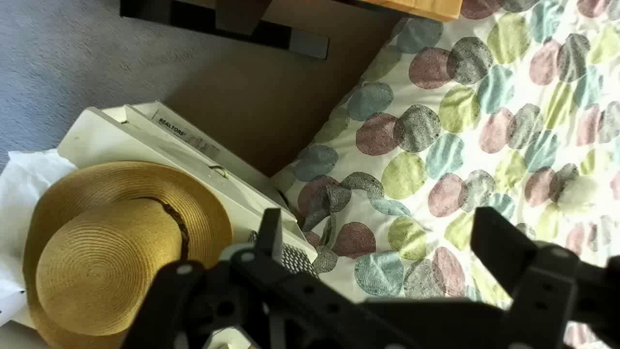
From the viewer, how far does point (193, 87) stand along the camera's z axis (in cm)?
122.5

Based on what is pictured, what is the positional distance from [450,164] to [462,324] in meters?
0.986

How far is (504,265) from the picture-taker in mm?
133

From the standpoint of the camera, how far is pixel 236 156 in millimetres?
1171

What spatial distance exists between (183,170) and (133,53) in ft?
2.601

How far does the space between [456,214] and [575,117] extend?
0.471 m

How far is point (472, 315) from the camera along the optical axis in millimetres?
91

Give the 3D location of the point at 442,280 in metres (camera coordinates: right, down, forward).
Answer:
(0.322, 0.257, 0.877)

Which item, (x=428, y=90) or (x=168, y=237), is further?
(x=428, y=90)

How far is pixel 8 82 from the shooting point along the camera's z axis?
1081 mm

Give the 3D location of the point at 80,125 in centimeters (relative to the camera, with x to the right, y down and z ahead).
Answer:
(-35.1, -7.6, 53.8)

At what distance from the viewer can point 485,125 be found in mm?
1001

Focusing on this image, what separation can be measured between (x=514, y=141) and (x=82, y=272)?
108.8 cm

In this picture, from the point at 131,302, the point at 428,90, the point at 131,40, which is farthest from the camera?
the point at 131,40

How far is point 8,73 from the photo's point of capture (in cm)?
107.7

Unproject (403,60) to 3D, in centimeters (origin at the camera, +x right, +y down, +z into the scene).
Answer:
(25.9, -32.8, 101.0)

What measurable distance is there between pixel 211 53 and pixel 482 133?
907 mm

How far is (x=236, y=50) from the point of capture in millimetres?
1245

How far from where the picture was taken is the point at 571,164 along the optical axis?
3.660 ft

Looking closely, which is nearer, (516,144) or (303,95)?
(516,144)

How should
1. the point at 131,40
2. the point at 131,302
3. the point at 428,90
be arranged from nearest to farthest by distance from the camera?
the point at 131,302 → the point at 428,90 → the point at 131,40

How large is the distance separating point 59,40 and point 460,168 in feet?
4.164

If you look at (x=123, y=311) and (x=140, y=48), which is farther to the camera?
(x=140, y=48)
